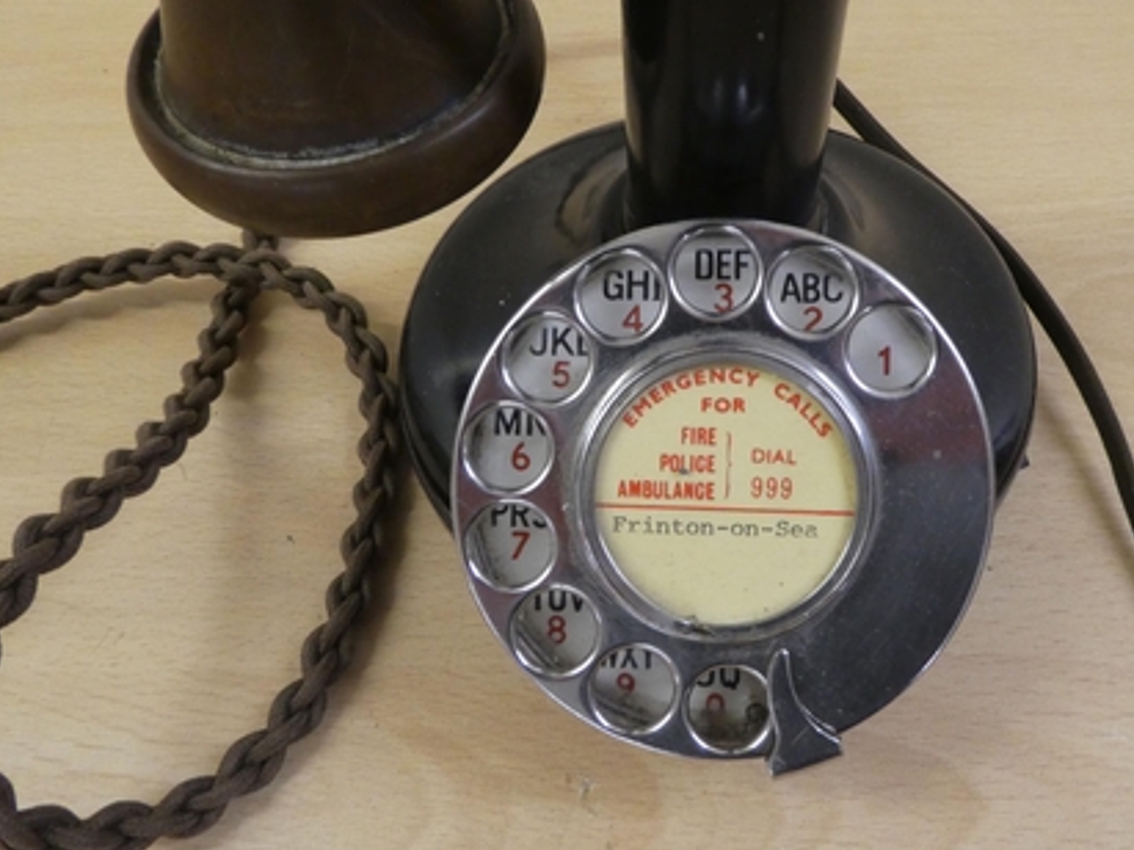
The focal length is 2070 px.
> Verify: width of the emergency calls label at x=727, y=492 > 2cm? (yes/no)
Yes.
